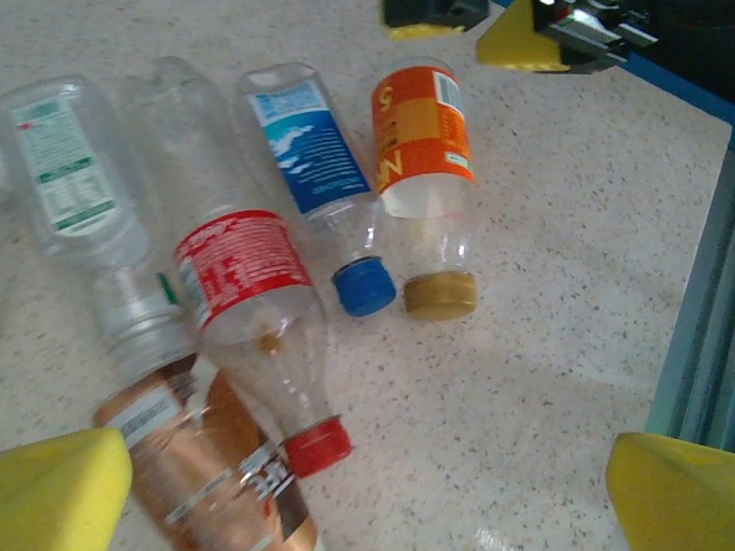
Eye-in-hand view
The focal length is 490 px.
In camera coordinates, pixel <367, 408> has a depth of 10.5 inches.
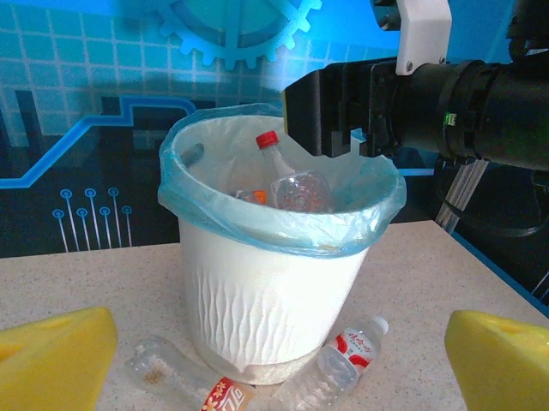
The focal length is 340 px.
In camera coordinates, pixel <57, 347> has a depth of 2.8 inches.
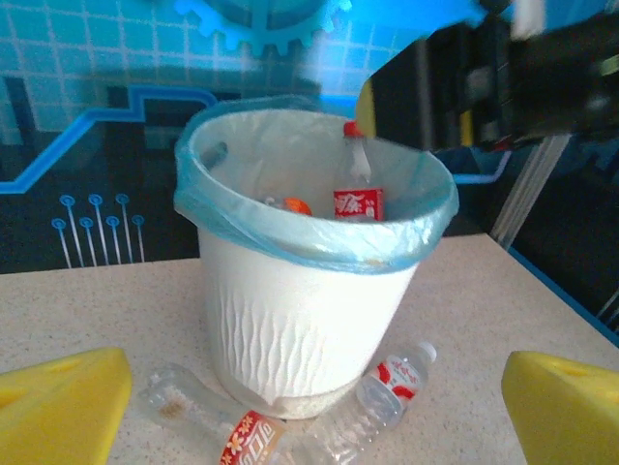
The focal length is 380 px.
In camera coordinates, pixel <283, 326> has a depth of 13.6 inches.
